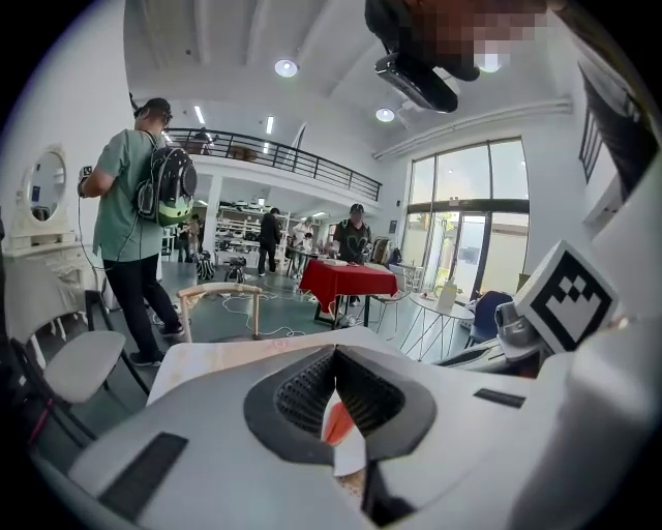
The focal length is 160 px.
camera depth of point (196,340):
1.03 meters
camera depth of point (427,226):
4.15 meters
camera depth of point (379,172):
5.36 meters
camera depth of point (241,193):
4.54 meters
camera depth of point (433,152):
3.72 meters
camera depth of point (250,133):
4.90 meters
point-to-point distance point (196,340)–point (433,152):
6.52 meters
